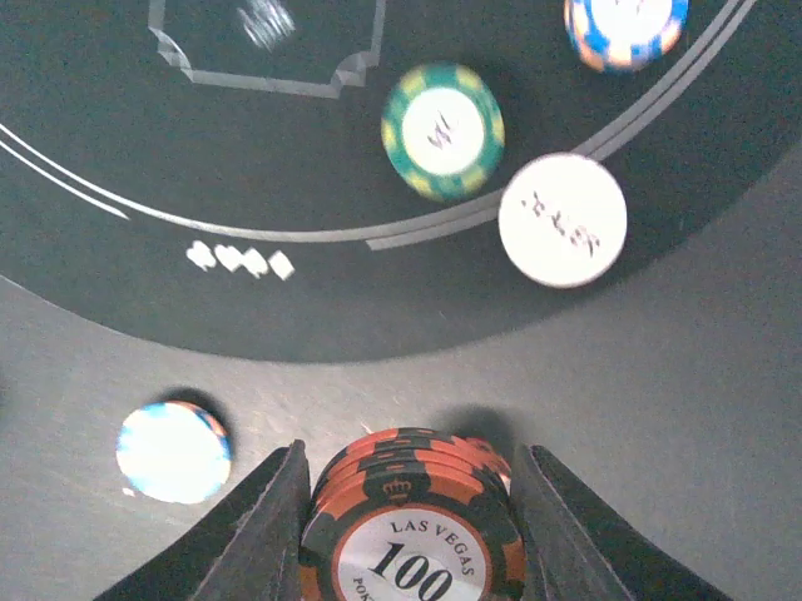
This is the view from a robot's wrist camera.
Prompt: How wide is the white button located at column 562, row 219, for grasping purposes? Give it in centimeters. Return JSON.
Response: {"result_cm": 4.8}

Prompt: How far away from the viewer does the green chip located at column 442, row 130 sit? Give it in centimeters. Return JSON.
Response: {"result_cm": 16.3}

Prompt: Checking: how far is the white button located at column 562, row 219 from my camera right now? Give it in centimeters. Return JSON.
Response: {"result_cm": 18.4}

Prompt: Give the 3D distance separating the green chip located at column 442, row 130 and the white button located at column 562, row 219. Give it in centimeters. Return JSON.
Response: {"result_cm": 5.8}

